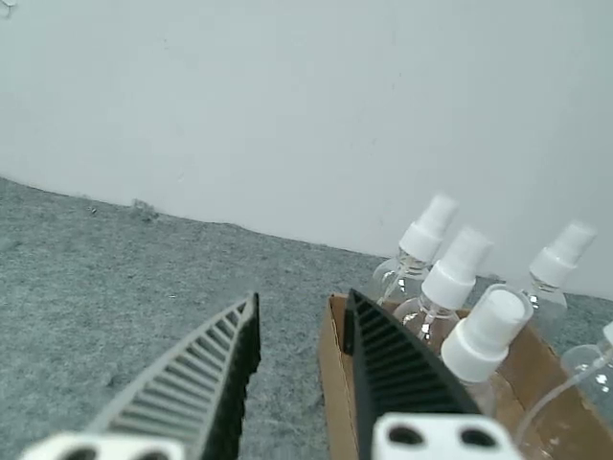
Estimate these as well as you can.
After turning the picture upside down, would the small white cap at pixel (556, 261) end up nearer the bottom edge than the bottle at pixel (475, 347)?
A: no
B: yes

B

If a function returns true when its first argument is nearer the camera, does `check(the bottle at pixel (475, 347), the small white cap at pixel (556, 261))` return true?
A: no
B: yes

B

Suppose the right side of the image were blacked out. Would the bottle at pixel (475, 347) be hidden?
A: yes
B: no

A

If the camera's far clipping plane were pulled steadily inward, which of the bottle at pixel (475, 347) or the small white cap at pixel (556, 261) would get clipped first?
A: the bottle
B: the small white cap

B

